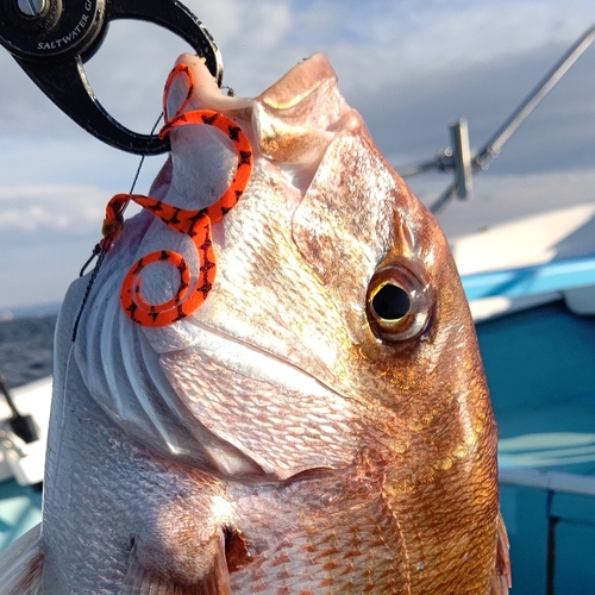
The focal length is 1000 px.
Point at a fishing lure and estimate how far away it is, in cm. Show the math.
Position in the image: (180, 224)
Opposite edges: (151, 324), (189, 69)
Size in pixels = √((189 - 151)² + (324 - 69)²) = 258 px
Actual size ≈ 8.0 cm
Distance = focal length · actual size / size in pixels = 1000 · 8.0 / 258 = 31.0 cm
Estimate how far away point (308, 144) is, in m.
0.32
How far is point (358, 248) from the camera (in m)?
0.32
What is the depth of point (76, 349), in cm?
32.7
